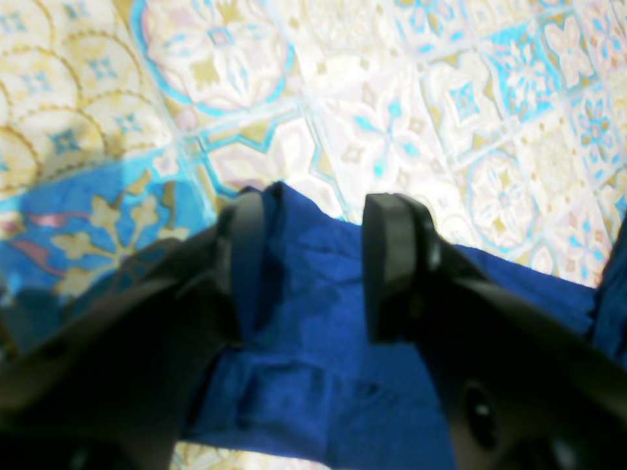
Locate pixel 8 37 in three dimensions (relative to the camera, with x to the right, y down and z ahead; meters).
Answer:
(-0.137, -0.089, 0.162)

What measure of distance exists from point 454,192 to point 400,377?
0.142 meters

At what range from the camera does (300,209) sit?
0.202m

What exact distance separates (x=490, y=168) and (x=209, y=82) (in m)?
0.222

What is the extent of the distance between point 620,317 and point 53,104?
454 millimetres

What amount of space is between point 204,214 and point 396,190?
0.128m

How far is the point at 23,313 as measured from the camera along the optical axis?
0.155 meters

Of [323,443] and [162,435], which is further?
[323,443]

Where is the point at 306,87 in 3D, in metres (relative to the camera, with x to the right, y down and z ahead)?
(-0.004, -0.092, 0.222)

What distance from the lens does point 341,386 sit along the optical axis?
0.196 meters

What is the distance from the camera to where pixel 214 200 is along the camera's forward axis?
193mm

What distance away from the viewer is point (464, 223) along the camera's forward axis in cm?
26.9

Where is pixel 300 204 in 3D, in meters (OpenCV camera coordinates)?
(-0.007, -0.017, 0.202)

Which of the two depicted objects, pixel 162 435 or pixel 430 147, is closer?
pixel 162 435

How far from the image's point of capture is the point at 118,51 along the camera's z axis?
180mm

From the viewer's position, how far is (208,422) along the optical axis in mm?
166

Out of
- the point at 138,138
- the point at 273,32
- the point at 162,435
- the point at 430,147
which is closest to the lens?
the point at 162,435

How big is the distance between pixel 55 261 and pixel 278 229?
0.104 metres

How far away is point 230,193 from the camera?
0.197 metres

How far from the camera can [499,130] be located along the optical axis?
294 mm

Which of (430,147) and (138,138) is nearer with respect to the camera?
(138,138)

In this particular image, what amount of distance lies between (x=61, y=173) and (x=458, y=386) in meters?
0.183

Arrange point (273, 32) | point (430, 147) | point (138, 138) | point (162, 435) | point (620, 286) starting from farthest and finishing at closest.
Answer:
point (620, 286) → point (430, 147) → point (273, 32) → point (138, 138) → point (162, 435)
